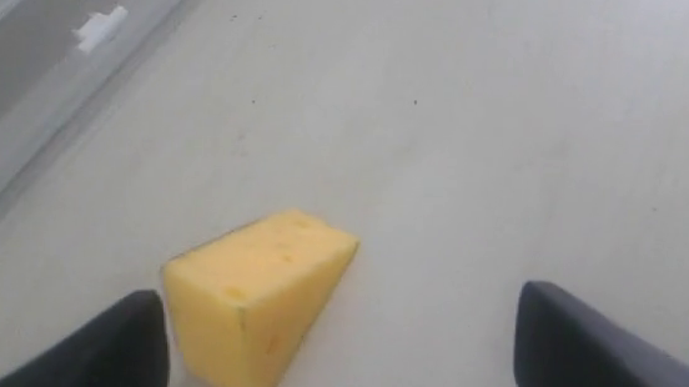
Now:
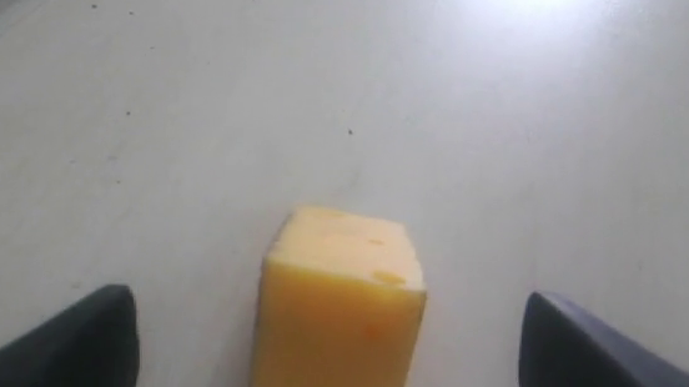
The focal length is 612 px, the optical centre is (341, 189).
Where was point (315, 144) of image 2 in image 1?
[387, 118]
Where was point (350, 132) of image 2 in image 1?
[417, 106]
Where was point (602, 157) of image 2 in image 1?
[644, 114]
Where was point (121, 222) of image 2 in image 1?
[244, 187]
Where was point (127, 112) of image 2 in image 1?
[253, 102]
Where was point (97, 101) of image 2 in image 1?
[233, 94]
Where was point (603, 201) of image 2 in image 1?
[634, 156]
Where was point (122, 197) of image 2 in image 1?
[246, 168]
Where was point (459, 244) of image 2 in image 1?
[493, 198]
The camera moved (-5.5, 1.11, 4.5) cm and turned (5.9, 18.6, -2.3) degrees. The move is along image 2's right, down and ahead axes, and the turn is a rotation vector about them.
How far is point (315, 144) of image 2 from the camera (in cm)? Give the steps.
Match in image 1: (387, 118)
Lens distortion: small
Corrected for the turn = (387, 118) rotated by (-5.9, -18.6, 2.3) degrees = (187, 179)
Parallax in x = 187 - 315 = -128 px
Pixels from centre = 187 - 341 = -154 px
Depth = (focal length × move right - pixels from centre × move ahead) / parallax = (612 × (-5.5) - (-154) × 4.5) / (-128) = (-3366 - (-693)) / (-128) = -2673 / (-128) = 20.9 cm
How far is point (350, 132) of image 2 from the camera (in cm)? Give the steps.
Match in image 1: (417, 106)
Lens distortion: small
Corrected for the turn = (417, 106) rotated by (-5.9, -18.6, 2.3) degrees = (218, 169)
Parallax in x = 218 - 350 = -132 px
Pixels from centre = 218 - 341 = -123 px
Depth = (focal length × move right - pixels from centre × move ahead) / parallax = (612 × (-5.5) - (-123) × 4.5) / (-132) = (-3366 - (-553.5)) / (-132) = -2812.5 / (-132) = 21.3 cm
